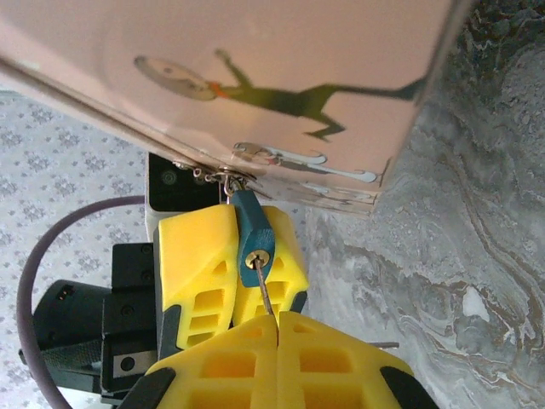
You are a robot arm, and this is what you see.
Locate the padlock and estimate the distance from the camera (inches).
(254,235), 4 inches
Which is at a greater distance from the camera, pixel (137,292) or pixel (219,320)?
Pixel (137,292).
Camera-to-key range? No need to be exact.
~4 inches.
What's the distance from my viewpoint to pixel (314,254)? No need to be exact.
~25 inches.
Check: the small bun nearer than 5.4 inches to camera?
Not in this picture.
